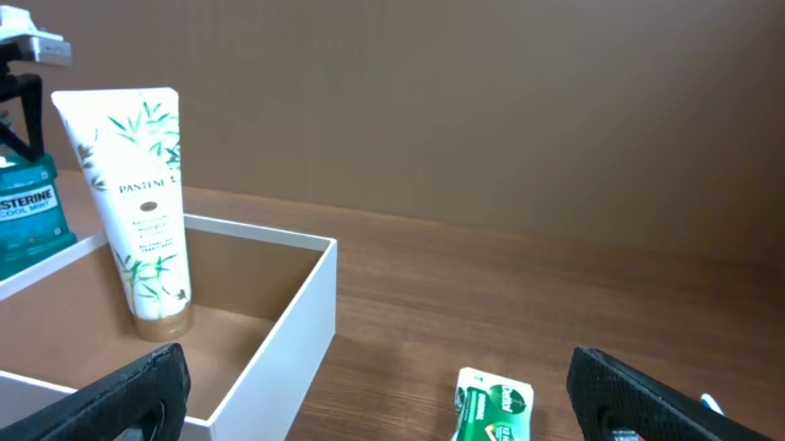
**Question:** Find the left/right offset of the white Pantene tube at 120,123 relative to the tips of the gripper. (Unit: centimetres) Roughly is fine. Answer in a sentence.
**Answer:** The lateral offset of the white Pantene tube from the gripper fingertips is 19 centimeters left.

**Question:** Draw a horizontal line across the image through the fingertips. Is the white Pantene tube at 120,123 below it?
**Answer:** No.

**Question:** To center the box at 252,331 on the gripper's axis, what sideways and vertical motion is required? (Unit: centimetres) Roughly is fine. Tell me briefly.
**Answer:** You'd move 13 centimeters left and 18 centimeters down.

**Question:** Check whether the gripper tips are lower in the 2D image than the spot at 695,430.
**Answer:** No.

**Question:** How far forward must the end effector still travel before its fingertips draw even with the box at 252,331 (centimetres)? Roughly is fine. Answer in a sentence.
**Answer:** The along-axis distance from the fingertips to the box at 252,331 works out to 22 centimeters.

